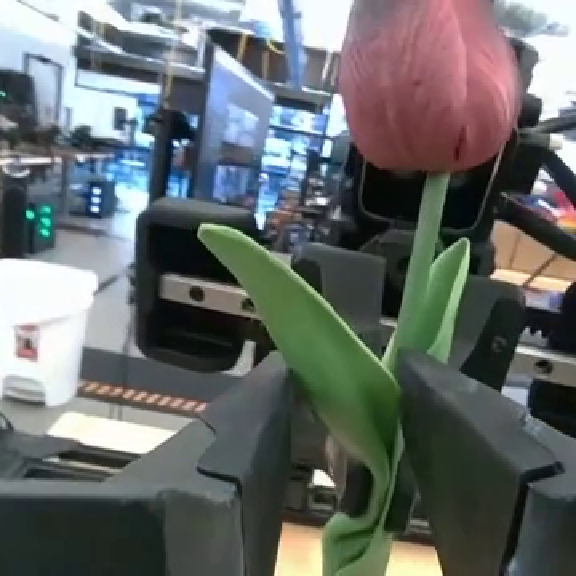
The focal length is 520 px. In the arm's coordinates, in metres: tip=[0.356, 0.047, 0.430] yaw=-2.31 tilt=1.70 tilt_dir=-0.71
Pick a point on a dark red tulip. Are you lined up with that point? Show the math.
Dark red tulip: at (428, 87)
Where the gripper would land if lowered vertically: (333, 451)
Gap right in the image ≈ 0.003 m
Gap up in the image ≈ -0.002 m
Image right, in the arm's axes = (cos(yaw), sin(yaw)) = (cos(-2.31), sin(-2.31)) = (-0.674, -0.739)
Image up, in the arm's axes = (-sin(yaw), cos(yaw)) = (0.739, -0.674)
Move = gap right × image right + gap up × image up = 0.003 × (-0.674, -0.739) + (-0.002) × (0.739, -0.674) = (-0.004, -0.001) m
Target = tip + move = (0.356, 0.047) + (-0.004, -0.001) = (0.352, 0.046) m
Length of the move = √((-0.004)² + (-0.001)²) = 0.004 m
Lined up (within 0.02 m)? 0.004 < 0.02, so yes
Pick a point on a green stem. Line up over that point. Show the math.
Green stem: at (434, 191)
Where the gripper would land if lowered vertically: (333, 451)
Gap right in the image ≈ 0.011 m
Gap up in the image ≈ 0.007 m
Image right, in the arm's axes = (cos(yaw), sin(yaw)) = (cos(-2.31), sin(-2.31)) = (-0.674, -0.739)
Image up, in the arm's axes = (-sin(yaw), cos(yaw)) = (0.739, -0.674)
Move = gap right × image right + gap up × image up = 0.011 × (-0.674, -0.739) + 0.007 × (0.739, -0.674) = (-0.002, -0.013) m
Target = tip + move = (0.356, 0.047) + (-0.002, -0.013) = (0.354, 0.034) m
Length of the move = √((-0.002)² + (-0.013)²) = 0.013 m
Lined up before the move (within 0.02 m)? 0.013 < 0.02, so yes
